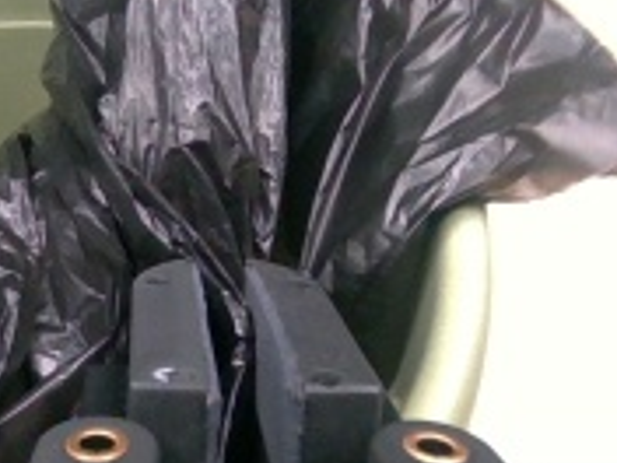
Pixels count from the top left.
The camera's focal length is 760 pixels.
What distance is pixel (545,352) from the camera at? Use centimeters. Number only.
36.2

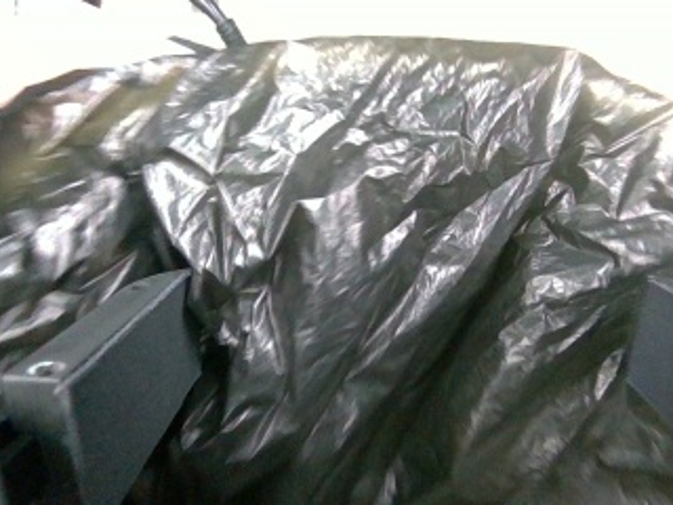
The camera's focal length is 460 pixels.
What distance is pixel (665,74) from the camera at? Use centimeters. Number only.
33.8

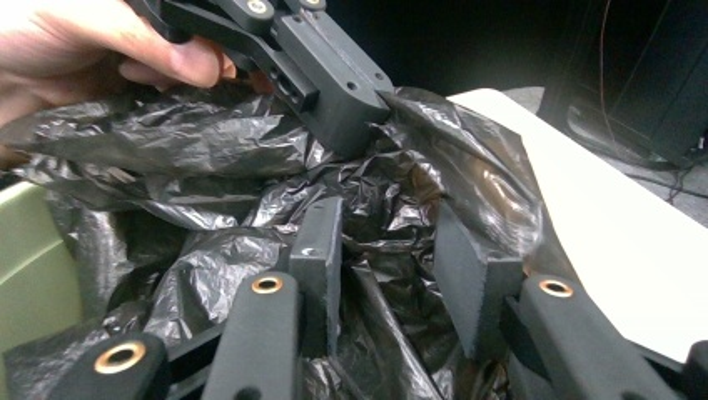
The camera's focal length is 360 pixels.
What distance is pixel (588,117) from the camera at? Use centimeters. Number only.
147.6

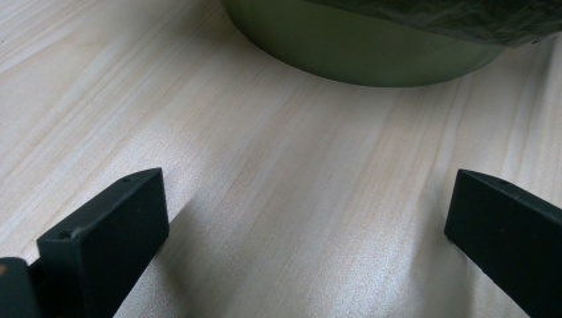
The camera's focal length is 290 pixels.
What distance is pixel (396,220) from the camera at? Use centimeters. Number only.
9.8

